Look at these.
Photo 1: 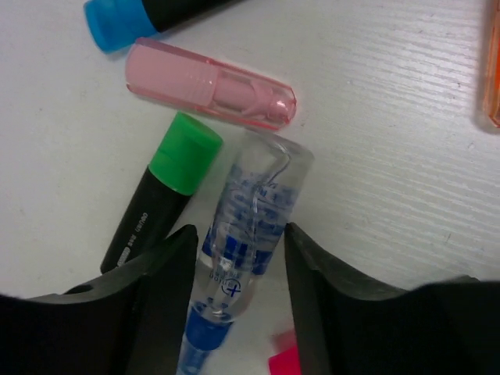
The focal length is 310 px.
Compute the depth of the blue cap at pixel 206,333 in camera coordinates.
About 14.8 cm
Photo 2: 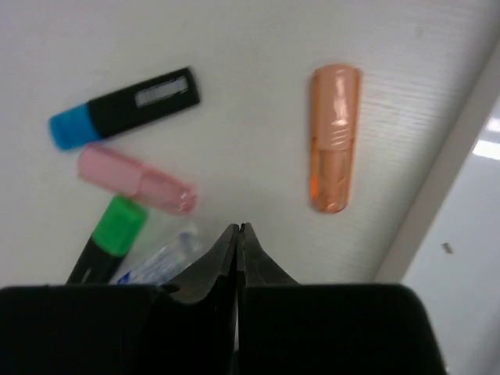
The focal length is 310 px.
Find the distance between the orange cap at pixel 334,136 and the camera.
About 17.5 cm
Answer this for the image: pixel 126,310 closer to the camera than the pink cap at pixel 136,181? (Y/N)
Y
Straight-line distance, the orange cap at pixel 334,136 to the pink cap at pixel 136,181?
About 12.6 cm
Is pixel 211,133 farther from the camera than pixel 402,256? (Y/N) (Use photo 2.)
Y
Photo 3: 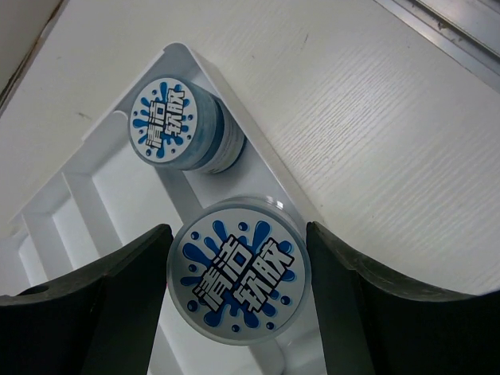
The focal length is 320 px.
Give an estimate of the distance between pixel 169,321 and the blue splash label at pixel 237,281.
About 19.4 cm
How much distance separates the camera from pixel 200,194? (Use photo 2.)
About 20.4 cm
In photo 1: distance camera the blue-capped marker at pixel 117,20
About 14.3 cm
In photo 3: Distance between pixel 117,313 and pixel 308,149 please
About 19.4 cm
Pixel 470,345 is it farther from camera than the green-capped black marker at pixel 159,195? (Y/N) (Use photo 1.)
N
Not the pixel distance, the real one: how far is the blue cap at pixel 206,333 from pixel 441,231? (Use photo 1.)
About 11.7 cm
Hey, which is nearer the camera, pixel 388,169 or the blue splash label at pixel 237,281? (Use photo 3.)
The blue splash label at pixel 237,281
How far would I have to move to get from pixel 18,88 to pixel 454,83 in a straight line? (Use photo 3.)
About 49.0 cm
